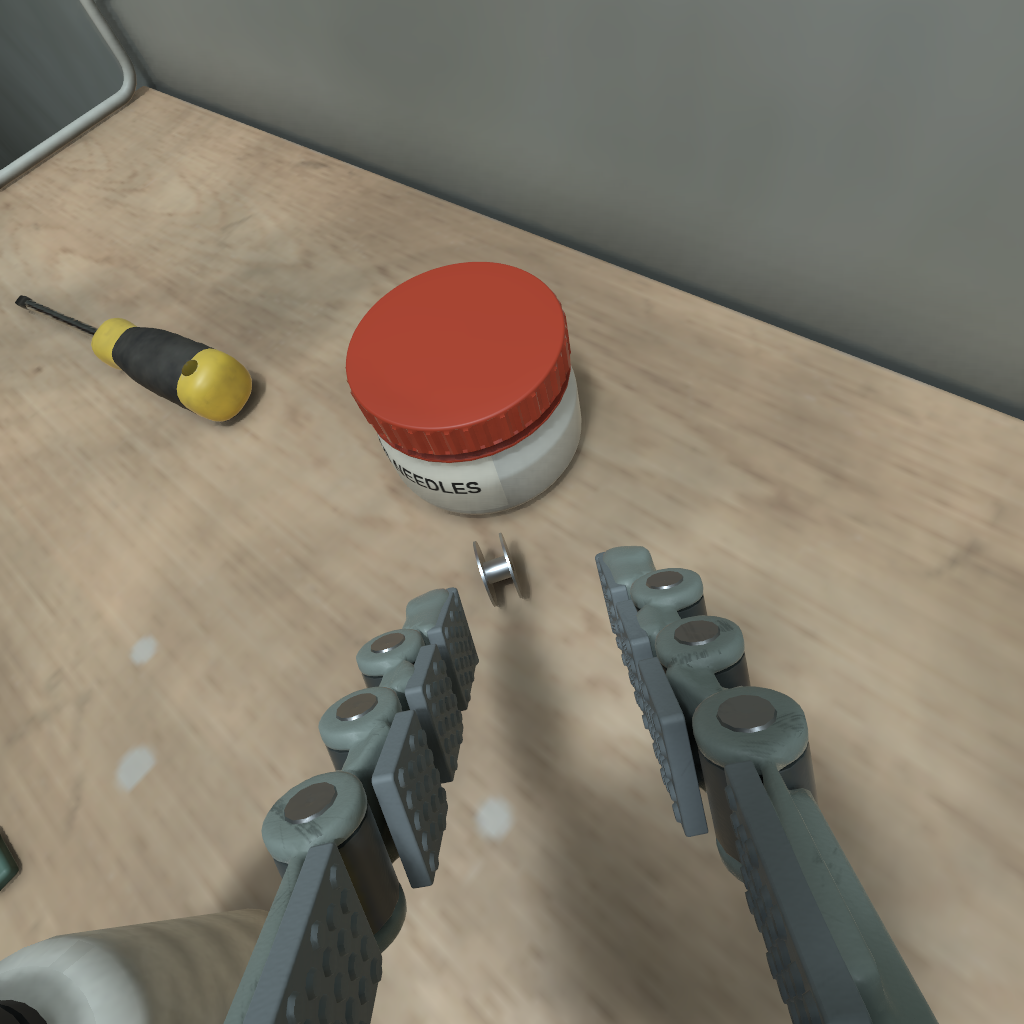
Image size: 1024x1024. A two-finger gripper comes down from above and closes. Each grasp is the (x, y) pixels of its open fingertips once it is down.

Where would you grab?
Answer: [[140, 415], [207, 343]]

